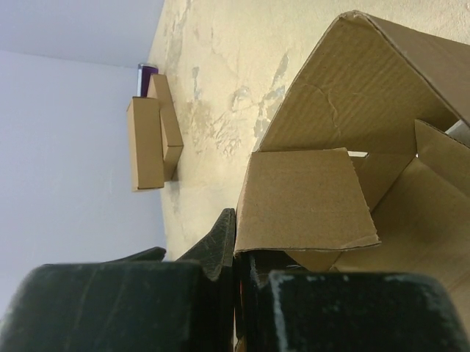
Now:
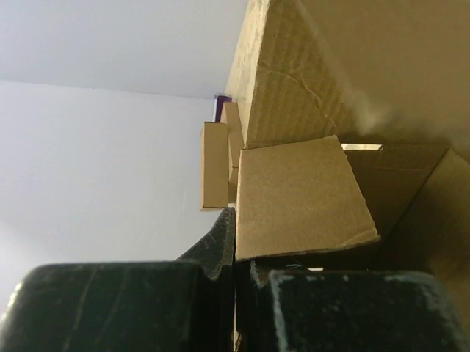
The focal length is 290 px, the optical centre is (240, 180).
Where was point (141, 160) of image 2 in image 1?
[54, 137]
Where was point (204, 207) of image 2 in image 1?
[139, 188]
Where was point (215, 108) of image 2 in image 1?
[140, 79]
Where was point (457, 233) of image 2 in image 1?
[406, 216]
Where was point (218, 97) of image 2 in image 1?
[143, 68]
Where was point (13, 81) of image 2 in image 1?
out of view
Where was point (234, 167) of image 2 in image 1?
[169, 146]
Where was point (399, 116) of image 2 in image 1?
[382, 127]
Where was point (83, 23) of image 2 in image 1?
out of view
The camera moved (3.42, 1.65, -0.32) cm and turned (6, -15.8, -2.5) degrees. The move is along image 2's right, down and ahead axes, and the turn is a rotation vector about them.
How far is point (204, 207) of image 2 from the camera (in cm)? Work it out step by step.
In image 1: (139, 188)
Lens distortion: small
Corrected for the turn = (139, 188) rotated by (-6, 15.8, 2.5) degrees = (221, 215)
Disparity in x = 221 − 204 = 17 px
Pixels from centre = 221 − 240 = -19 px
Depth = (focal length × move right − pixels from centre × move ahead) / disparity = (290 × 3.42 − (-19) × (-0.32)) / 17 = (991.8 − 6.08) / 17 = 985.72 / 17 = 58.0 cm
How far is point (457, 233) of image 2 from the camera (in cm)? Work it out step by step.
In image 1: (406, 216)
Lens distortion: small
Corrected for the turn = (406, 216) rotated by (-6, 15.8, 2.5) degrees = (539, 272)
Disparity in x = 539 − 457 = 82 px
Pixels from centre = 539 − 240 = 299 px
Depth = (focal length × move right − pixels from centre × move ahead) / disparity = (290 × 3.42 − 299 × (-0.32)) / 82 = (991.8 − (-95.68)) / 82 = 1087.48 / 82 = 13.3 cm
